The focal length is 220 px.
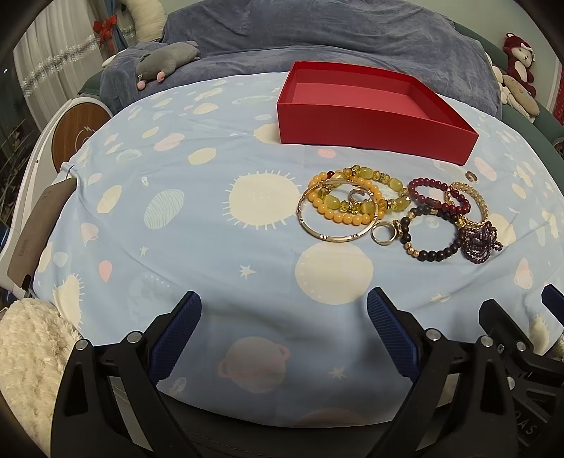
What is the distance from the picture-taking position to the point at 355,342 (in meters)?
0.109

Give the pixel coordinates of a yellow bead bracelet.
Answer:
(347, 208)

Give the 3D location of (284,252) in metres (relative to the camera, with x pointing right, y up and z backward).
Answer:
(0.002, -0.017, -0.150)

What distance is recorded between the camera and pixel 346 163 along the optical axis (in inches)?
7.95

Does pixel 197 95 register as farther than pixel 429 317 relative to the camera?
Yes

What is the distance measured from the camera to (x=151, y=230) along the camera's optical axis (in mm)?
169

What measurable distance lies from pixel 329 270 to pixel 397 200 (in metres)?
0.087

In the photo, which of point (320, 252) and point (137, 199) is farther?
point (137, 199)

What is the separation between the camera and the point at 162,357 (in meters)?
0.064

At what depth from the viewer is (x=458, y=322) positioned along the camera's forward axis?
0.337 ft

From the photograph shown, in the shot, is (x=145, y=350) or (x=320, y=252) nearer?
(x=145, y=350)

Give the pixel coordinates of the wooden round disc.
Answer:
(76, 136)

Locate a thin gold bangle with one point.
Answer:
[337,226]

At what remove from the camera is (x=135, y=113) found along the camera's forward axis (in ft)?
1.274

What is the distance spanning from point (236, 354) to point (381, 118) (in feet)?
0.769

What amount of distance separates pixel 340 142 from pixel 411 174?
0.083 m

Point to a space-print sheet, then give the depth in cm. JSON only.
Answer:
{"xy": [197, 226], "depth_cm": 16.9}

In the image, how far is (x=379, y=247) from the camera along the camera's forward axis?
14.6 centimetres

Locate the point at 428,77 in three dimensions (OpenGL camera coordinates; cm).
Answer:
(68.0, 70.3, -64.5)

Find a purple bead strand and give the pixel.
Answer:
(481,243)

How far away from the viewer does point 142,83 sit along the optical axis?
30.35 inches

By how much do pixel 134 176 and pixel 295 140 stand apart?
202 mm

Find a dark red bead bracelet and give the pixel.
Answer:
(441, 196)
